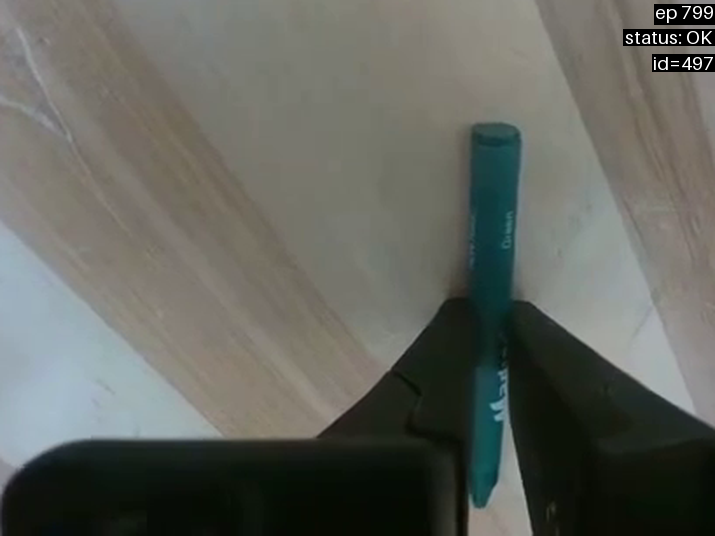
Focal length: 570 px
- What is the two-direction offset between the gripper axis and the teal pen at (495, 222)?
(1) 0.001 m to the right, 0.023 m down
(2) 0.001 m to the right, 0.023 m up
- (2)
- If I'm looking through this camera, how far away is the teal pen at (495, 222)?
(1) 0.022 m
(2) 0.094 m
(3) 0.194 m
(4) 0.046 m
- (2)
